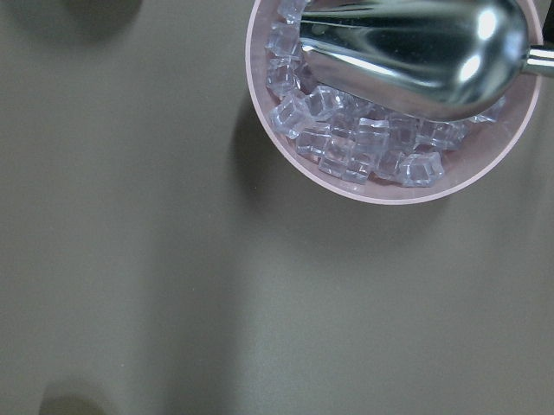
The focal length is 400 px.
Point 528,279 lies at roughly 35.9 centimeters from the camera.
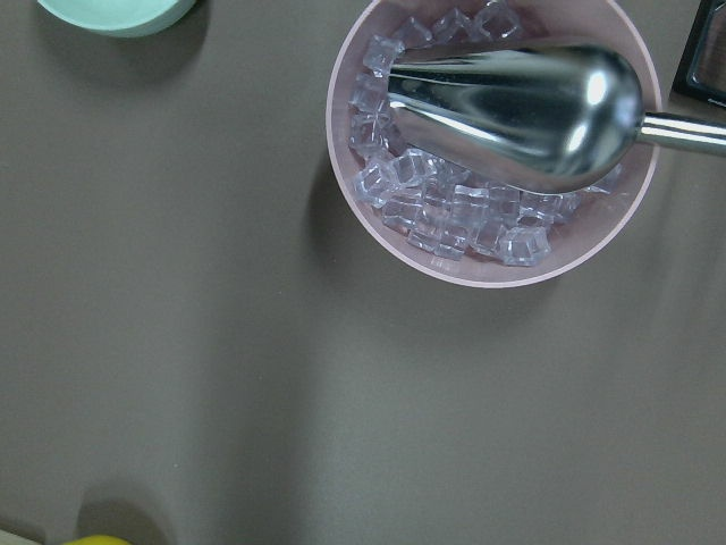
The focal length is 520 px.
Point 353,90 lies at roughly 33.3 centimeters from the camera.
